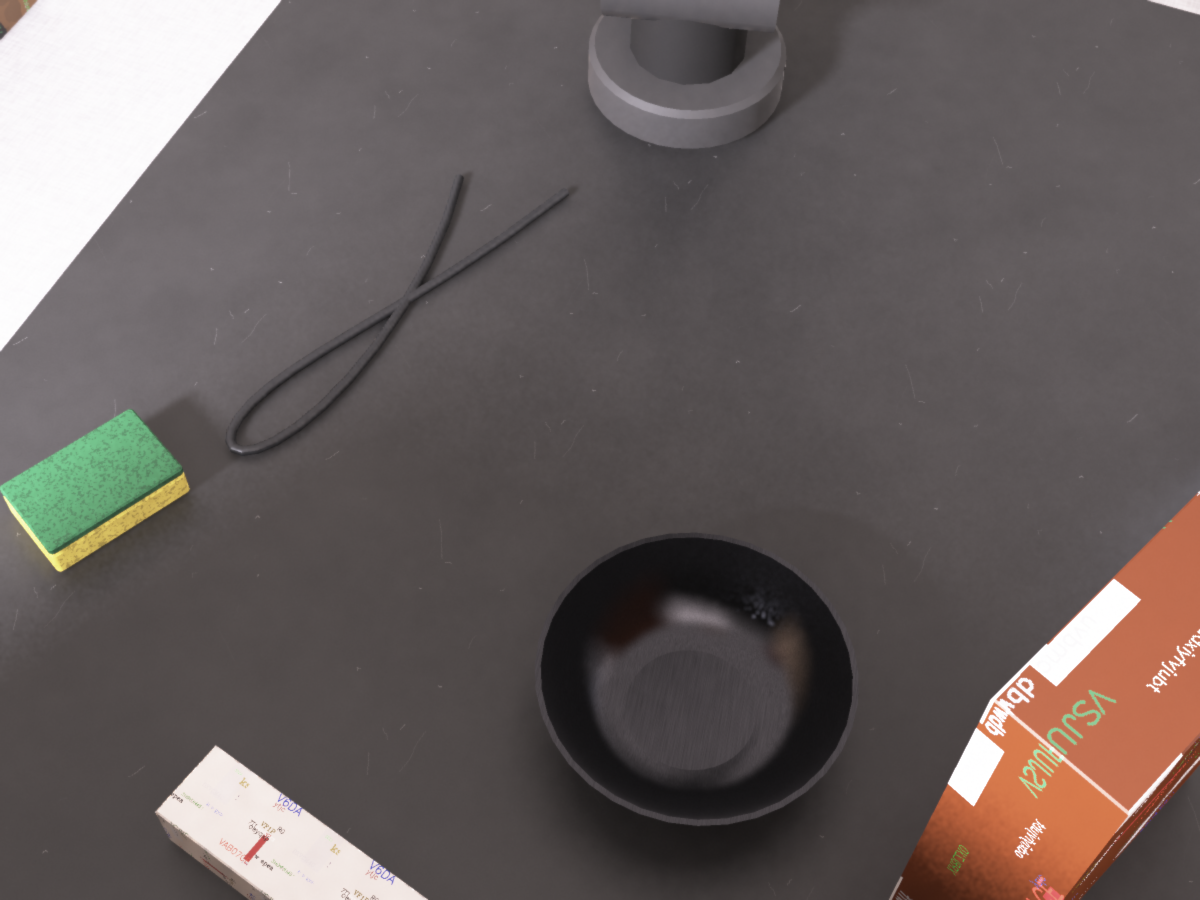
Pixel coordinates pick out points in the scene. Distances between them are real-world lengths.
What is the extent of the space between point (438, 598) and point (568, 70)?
0.43m

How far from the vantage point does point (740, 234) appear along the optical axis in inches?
41.02

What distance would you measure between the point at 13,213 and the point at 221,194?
4.059 ft

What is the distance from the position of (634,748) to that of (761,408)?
0.24m

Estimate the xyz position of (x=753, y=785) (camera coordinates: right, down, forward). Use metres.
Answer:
(0.078, 0.170, 0.811)

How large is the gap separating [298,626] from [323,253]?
0.27m

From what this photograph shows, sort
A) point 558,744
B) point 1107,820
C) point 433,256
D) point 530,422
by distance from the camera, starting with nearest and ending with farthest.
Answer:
point 1107,820 < point 558,744 < point 530,422 < point 433,256

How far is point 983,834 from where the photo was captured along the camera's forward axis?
23.52 inches

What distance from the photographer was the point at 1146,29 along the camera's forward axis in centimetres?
116.4

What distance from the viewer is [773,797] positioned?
0.79m

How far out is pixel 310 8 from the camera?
1156 millimetres

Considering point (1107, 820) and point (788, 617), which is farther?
point (788, 617)

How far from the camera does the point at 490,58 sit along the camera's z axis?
113.1 cm

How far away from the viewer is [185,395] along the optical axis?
3.145 ft

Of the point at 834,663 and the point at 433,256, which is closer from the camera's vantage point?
the point at 834,663

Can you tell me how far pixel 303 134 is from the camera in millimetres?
1084

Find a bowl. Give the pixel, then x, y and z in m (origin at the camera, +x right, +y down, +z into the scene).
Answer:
(696,679), at (0.051, 0.122, 0.855)

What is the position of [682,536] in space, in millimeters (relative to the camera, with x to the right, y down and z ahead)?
(44, 46, 854)
